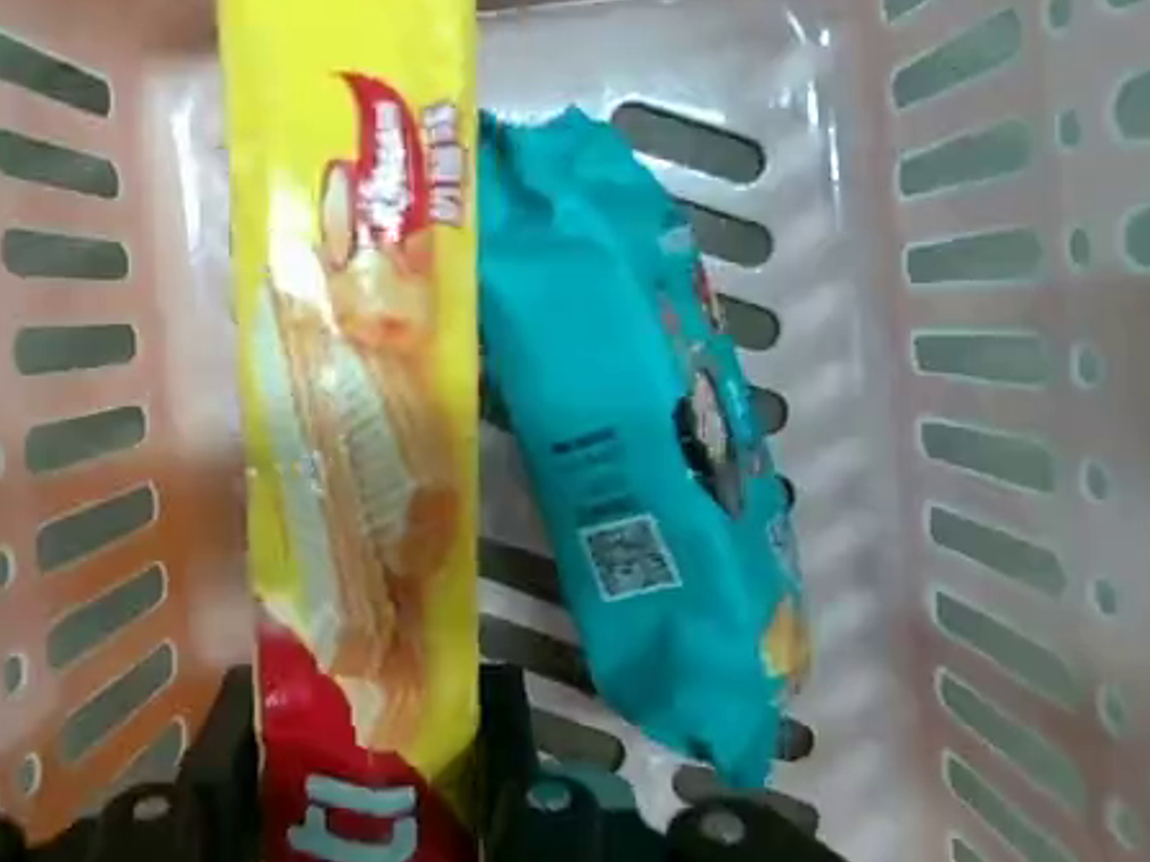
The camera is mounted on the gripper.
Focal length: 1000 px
Prompt: Quick question, how long is the teal packet? No need to be exact.
Response: 12 centimetres, roughly.

